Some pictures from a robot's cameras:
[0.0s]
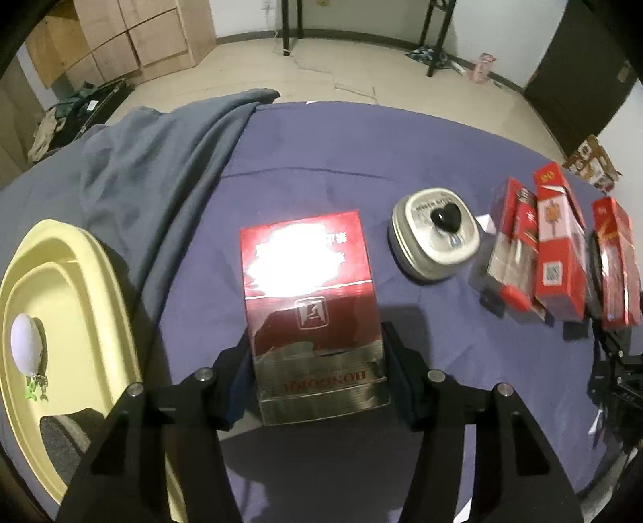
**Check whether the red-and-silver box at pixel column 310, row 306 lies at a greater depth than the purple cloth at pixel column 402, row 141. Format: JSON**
{"answer": false}

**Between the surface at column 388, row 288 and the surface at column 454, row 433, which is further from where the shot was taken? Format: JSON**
{"answer": "surface at column 388, row 288"}

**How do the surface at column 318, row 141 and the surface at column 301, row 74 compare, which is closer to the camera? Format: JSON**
{"answer": "surface at column 318, row 141"}

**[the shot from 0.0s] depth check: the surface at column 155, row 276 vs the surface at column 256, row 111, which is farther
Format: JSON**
{"answer": "surface at column 256, row 111"}

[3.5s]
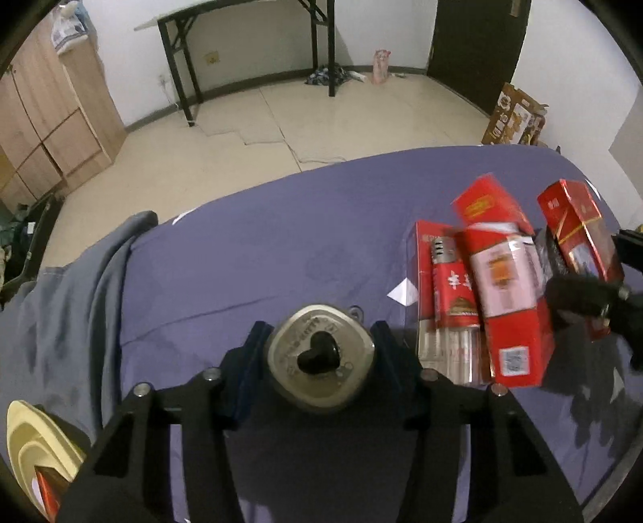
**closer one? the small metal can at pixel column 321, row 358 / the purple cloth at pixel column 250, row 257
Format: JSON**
{"answer": "small metal can"}

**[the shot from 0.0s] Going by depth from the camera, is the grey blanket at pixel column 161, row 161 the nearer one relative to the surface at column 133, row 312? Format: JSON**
{"answer": false}

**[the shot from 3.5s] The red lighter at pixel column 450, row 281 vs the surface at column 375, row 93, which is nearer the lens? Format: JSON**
{"answer": "red lighter at pixel column 450, row 281"}

